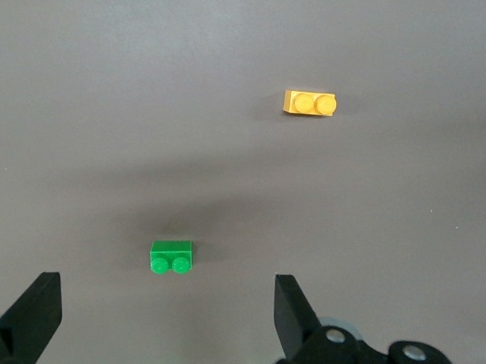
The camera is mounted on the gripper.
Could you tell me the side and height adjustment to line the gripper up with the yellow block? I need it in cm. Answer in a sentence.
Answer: Centering the claw on the yellow block means moving it 15.8 centimetres to the right and 9.0 centimetres up.
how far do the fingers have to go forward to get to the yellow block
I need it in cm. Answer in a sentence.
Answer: Along the gripper's pointing direction, the yellow block lies ahead of the fingertips by 34.3 centimetres.
